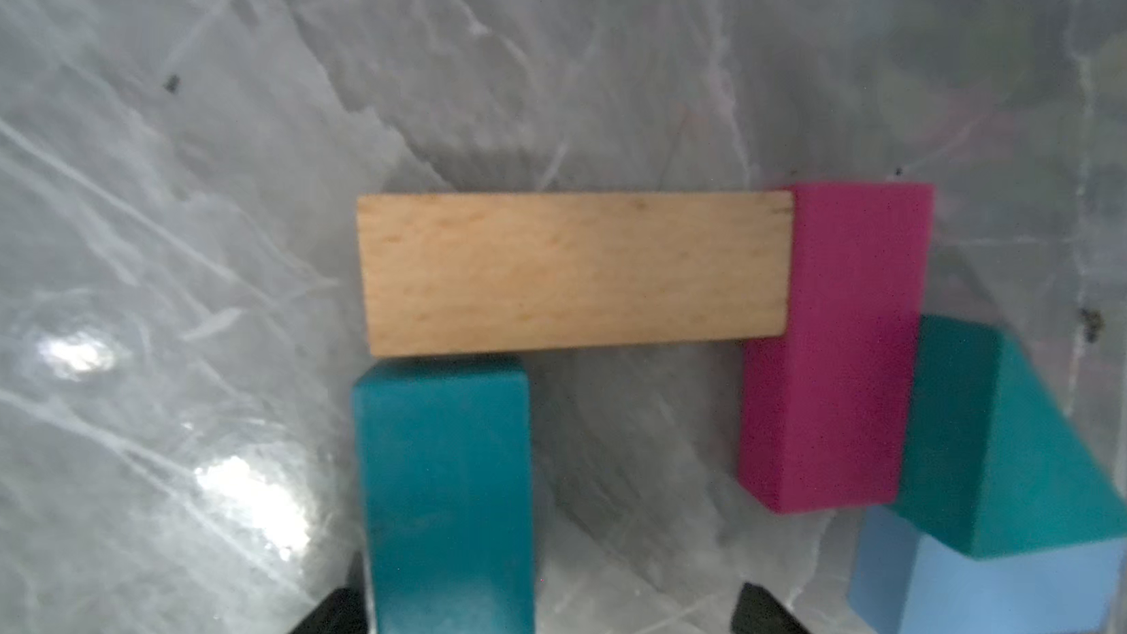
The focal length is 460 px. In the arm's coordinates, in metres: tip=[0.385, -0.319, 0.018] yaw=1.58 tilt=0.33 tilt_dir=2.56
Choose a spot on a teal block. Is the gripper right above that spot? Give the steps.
Teal block: pixel (446, 526)
Where the gripper would land: (557, 591)
Offset right in the image: about -0.022 m
Offset up in the image: about 0.025 m
Image right, in the arm's axes = (cos(yaw), sin(yaw)) = (cos(1.58), sin(1.58)) = (-0.009, 1.000)
Image up, in the arm's axes = (-sin(yaw), cos(yaw)) = (-1.000, -0.009)
Move = offset right * image right + offset up * image up = -0.022 * (-0.009, 1.000) + 0.025 * (-1.000, -0.009) = (-0.025, -0.022) m
Goal = tip + move = (0.385, -0.319) + (-0.025, -0.022) = (0.360, -0.341) m
Length of the move = sqrt((-0.025)^2 + (-0.022)^2) = 0.033 m
Lined up (within 0.02 m)? 0.033 >= 0.02, so no
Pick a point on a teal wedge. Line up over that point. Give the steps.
Teal wedge: pixel (1008, 434)
Where the gripper would land: (557, 591)
Offset right in the image: about 0.071 m
Offset up in the image: about 0.039 m
Image right, in the arm's axes = (cos(yaw), sin(yaw)) = (cos(1.58), sin(1.58)) = (-0.009, 1.000)
Image up, in the arm's axes = (-sin(yaw), cos(yaw)) = (-1.000, -0.009)
Move = offset right * image right + offset up * image up = 0.071 * (-0.009, 1.000) + 0.039 * (-1.000, -0.009) = (-0.040, 0.071) m
Goal = tip + move = (0.385, -0.319) + (-0.040, 0.071) = (0.345, -0.248) m
Length of the move = sqrt((-0.040)^2 + 0.071^2) = 0.081 m
Already lined up (within 0.02 m)? 0.081 >= 0.02, so no
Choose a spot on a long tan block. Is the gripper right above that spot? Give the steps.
Long tan block: pixel (576, 271)
Where the gripper would land: (557, 591)
Offset right in the image: about 0.001 m
Offset up in the image: about 0.065 m
Image right, in the arm's axes = (cos(yaw), sin(yaw)) = (cos(1.58), sin(1.58)) = (-0.009, 1.000)
Image up, in the arm's axes = (-sin(yaw), cos(yaw)) = (-1.000, -0.009)
Move = offset right * image right + offset up * image up = 0.001 * (-0.009, 1.000) + 0.065 * (-1.000, -0.009) = (-0.065, 0.000) m
Goal = tip + move = (0.385, -0.319) + (-0.065, 0.000) = (0.320, -0.319) m
Length of the move = sqrt((-0.065)^2 + 0.000^2) = 0.065 m
Lined up (within 0.02 m)? 0.065 >= 0.02, so no
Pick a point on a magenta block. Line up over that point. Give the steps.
Magenta block: pixel (838, 295)
Where the gripper would land: (557, 591)
Offset right in the image: about 0.048 m
Offset up in the image: about 0.061 m
Image right, in the arm's axes = (cos(yaw), sin(yaw)) = (cos(1.58), sin(1.58)) = (-0.009, 1.000)
Image up, in the arm's axes = (-sin(yaw), cos(yaw)) = (-1.000, -0.009)
Move = offset right * image right + offset up * image up = 0.048 * (-0.009, 1.000) + 0.061 * (-1.000, -0.009) = (-0.061, 0.047) m
Goal = tip + move = (0.385, -0.319) + (-0.061, 0.047) = (0.324, -0.272) m
Length of the move = sqrt((-0.061)^2 + 0.047^2) = 0.077 m
Already lined up (within 0.02 m)? 0.077 >= 0.02, so no
